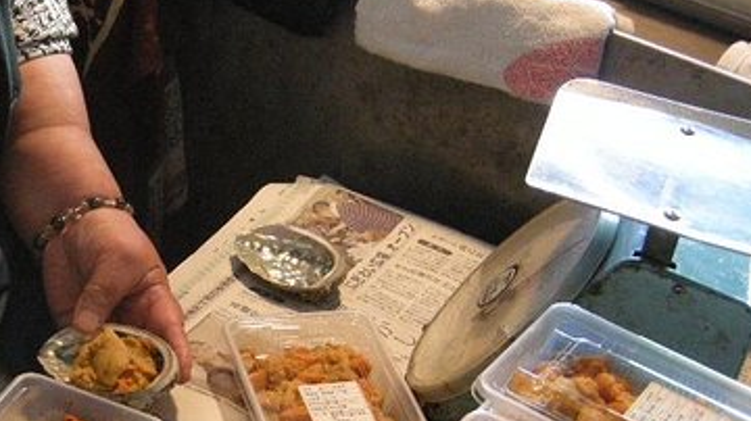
Prompt: I'd like to know the distance between the gold bracelet at (74,217) and the weighing scale at (637,234). Give it in millimeters.
Response: Roughly 330 mm

Prompt: Is the gap between the camera and the point at (147,69) smaller than 1000 mm? Reply YES or NO.
Response: NO

Prompt: Guess how far the weighing scale at (637,234) is from the lens. Give it in millimeters.
Response: Roughly 1026 mm

Prompt: Find the distance between the point at (174,386) and the camera. Give it in millimeters.
Response: Roughly 1059 mm

Prompt: Please estimate how far the point at (174,386) lies from the point at (147,69). Give it in millimeters.
Response: Roughly 333 mm

Prompt: Estimate the distance between the camera and the gold bracelet at (74,217). Give it in millimeters.
Response: Roughly 1126 mm

Prompt: Distance of the point at (533,344) relative to the point at (34,419), in millimeters?
Response: Roughly 278 mm

